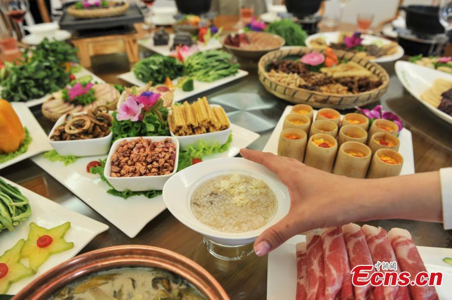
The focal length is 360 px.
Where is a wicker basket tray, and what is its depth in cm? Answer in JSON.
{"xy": [320, 96], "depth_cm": 76.8}
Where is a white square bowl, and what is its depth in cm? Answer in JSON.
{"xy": [138, 179], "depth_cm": 55.0}
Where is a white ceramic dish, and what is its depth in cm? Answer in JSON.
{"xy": [120, 206], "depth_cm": 55.7}
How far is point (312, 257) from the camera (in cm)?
45.0
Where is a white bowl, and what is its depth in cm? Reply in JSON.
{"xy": [209, 171], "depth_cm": 52.9}
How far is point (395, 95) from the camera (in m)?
0.936
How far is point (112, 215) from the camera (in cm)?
54.2
